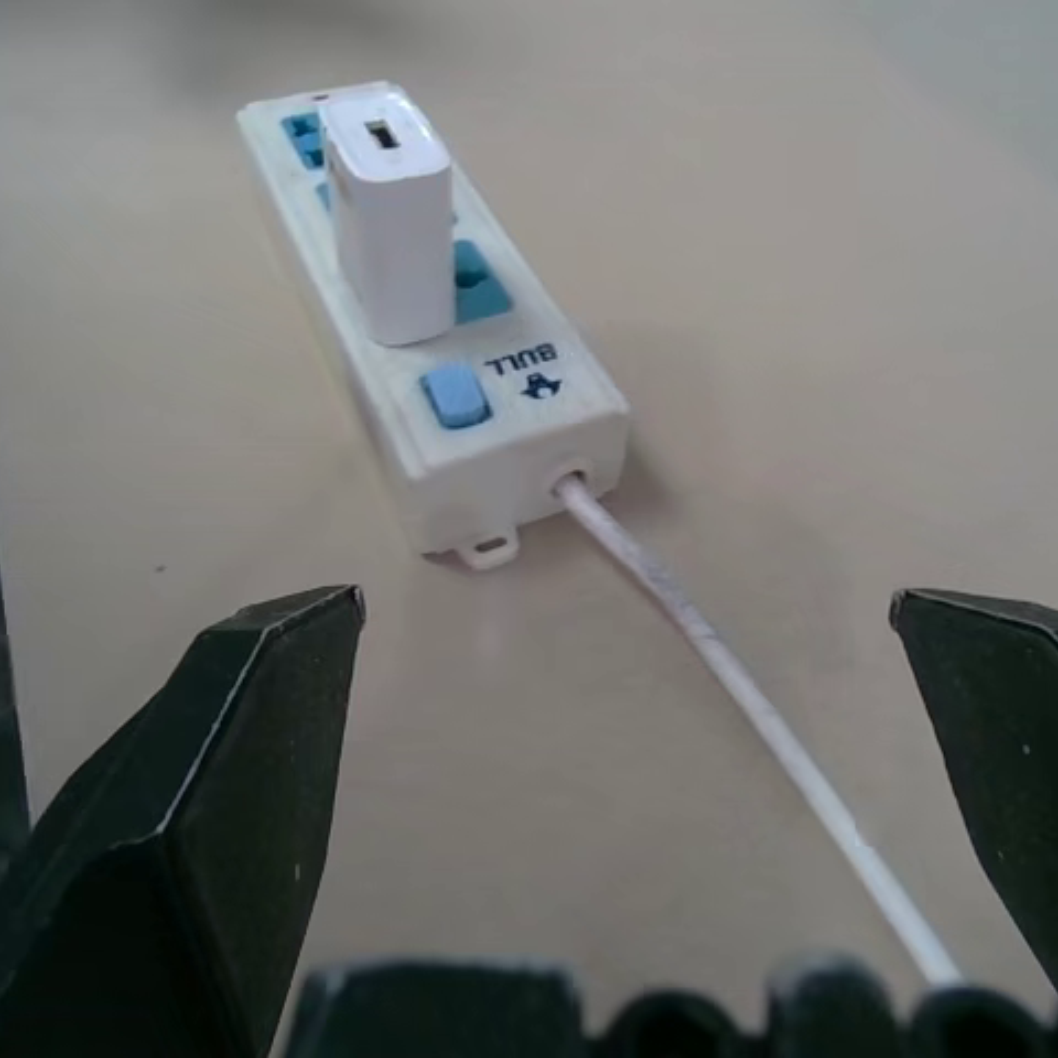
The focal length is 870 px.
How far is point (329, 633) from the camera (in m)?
0.09
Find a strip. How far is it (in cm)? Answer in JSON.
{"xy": [446, 422], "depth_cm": 19.9}
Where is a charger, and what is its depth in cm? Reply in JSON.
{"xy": [391, 212], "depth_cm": 18.8}
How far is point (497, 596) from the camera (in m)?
0.22
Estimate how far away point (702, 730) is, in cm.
19.5
